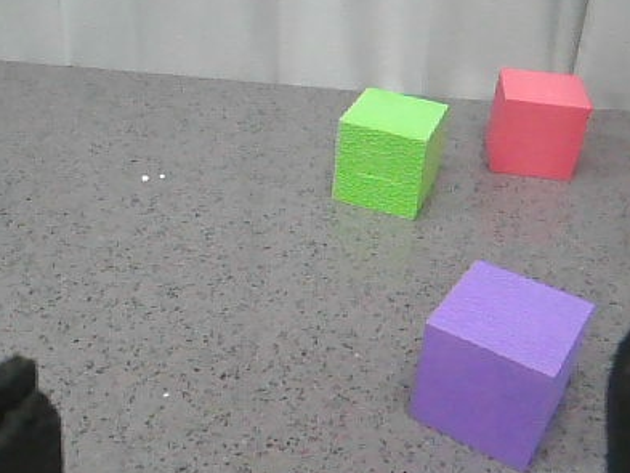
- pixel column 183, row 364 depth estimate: 15.8 in
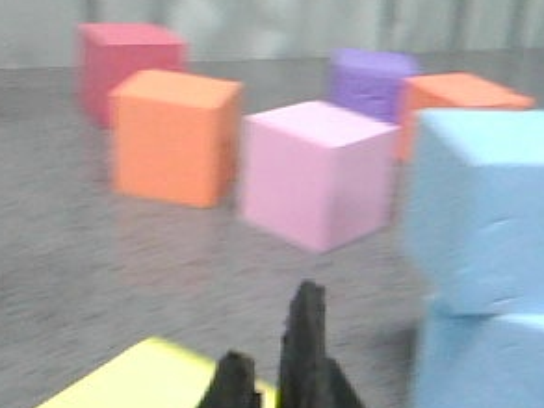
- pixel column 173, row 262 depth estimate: 18.3 in
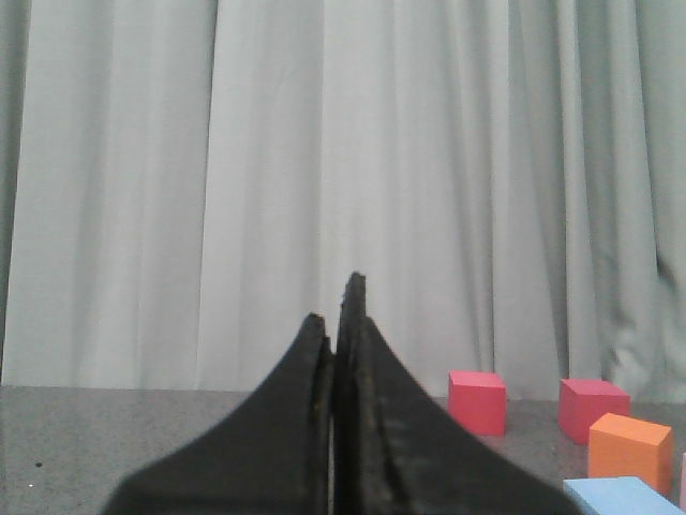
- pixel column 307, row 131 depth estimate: 31.4 in
